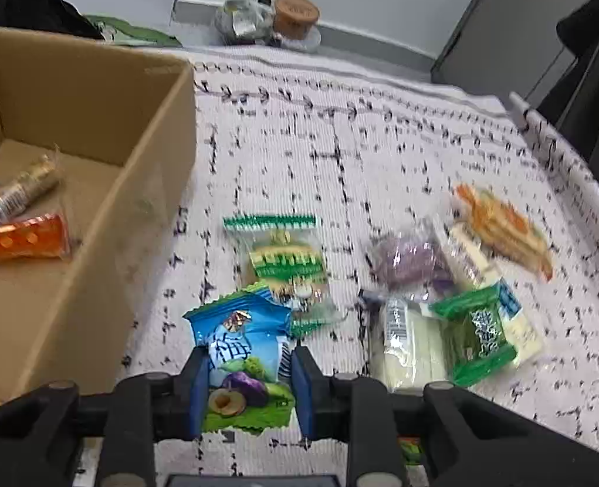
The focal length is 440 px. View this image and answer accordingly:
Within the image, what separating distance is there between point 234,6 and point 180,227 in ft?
3.297

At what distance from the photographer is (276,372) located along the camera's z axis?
0.425 ft

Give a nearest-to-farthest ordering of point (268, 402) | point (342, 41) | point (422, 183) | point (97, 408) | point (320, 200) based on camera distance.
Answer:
1. point (97, 408)
2. point (268, 402)
3. point (320, 200)
4. point (422, 183)
5. point (342, 41)

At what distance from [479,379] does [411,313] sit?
0.189 ft

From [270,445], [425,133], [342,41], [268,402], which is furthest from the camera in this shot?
[342,41]

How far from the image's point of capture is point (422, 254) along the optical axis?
0.891 ft

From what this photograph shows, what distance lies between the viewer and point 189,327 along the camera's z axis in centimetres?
23.1

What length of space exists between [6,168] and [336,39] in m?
1.244

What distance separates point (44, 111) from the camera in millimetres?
241

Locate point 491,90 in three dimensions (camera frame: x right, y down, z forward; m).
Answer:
(0.569, -0.443, 1.133)

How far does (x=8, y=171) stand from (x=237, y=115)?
0.181m

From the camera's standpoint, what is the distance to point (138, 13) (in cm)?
113.8

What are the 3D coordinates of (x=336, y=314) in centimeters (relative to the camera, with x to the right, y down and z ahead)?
(2.2, 4.2, 25.9)

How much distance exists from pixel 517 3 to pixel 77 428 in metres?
1.358

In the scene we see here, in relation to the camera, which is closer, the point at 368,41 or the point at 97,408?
the point at 97,408

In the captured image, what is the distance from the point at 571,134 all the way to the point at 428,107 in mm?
195

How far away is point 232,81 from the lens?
0.351 metres

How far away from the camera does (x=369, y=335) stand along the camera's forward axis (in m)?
0.260

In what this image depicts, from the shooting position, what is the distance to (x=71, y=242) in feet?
0.752

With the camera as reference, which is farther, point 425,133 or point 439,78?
point 439,78

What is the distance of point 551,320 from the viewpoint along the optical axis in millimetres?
306

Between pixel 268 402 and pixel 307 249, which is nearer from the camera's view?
pixel 268 402

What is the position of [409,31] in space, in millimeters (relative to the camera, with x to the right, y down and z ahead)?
(380, -700, 1298)
